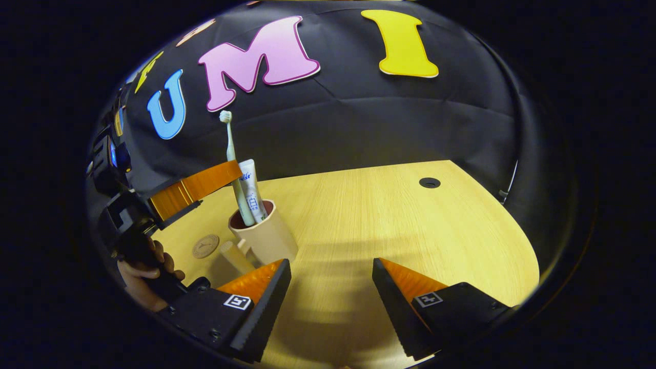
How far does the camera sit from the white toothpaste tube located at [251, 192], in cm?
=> 21.3 centimetres.
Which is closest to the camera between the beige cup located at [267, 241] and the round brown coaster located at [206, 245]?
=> The beige cup.
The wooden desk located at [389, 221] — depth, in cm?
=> 27.5 centimetres.
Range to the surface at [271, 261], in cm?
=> 21.2 centimetres.
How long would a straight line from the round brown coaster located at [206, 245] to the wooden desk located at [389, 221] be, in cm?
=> 41.8 centimetres.
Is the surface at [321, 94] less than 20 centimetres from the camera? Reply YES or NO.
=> NO.
